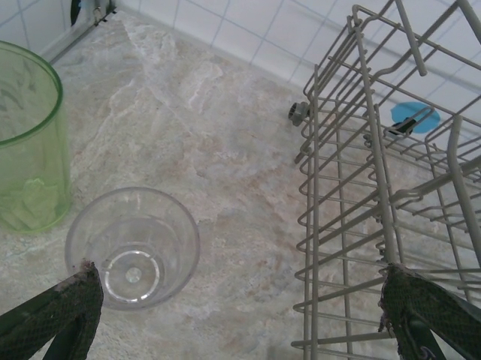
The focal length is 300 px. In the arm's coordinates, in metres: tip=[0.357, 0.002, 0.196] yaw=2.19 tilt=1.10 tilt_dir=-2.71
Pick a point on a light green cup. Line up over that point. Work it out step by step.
Light green cup: pixel (26, 142)
Spot straight below the gripper: (164, 339)
Error right in the picture: about -0.101 m
Error up in the picture: about 0.077 m
Picture right, in the arm's axes = (cos(yaw), sin(yaw)) = (cos(2.19), sin(2.19)) = (-0.580, 0.814)
Picture up, in the arm's axes = (-sin(yaw), cos(yaw)) = (-0.814, -0.580)
Move = error right * picture right + error up * picture up = -0.101 * (-0.580, 0.814) + 0.077 * (-0.814, -0.580) = (-0.004, -0.127) m
New position = tip + move = (0.357, 0.002) + (-0.004, -0.127) = (0.353, -0.125) m
Distance to move = sqrt((-0.004)^2 + (-0.127)^2) = 0.127 m
Lined up already (within 0.02 m)? 0.127 >= 0.02, so no
